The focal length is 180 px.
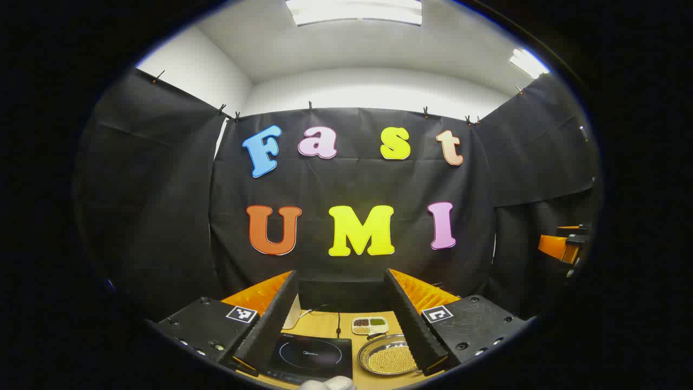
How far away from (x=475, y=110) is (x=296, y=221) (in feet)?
7.095

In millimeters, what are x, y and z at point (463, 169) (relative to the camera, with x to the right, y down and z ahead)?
(718, -190, 857)

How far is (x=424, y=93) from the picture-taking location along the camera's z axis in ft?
4.408

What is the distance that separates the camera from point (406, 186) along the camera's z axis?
87.9cm

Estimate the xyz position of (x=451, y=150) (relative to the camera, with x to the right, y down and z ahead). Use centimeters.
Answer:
(66.9, -33.5, 89.8)

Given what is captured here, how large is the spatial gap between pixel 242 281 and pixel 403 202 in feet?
3.341

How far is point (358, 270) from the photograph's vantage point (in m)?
0.809

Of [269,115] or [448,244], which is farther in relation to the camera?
[269,115]

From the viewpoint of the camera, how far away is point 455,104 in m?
1.312

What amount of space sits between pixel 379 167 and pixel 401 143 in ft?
0.740

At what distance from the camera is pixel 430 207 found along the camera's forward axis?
82.4 cm

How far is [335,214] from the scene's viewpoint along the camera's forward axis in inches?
33.32

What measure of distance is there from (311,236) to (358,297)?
0.452 m

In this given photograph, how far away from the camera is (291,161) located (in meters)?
0.893

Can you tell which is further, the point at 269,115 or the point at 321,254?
the point at 269,115

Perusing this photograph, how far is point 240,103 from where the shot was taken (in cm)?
138.2
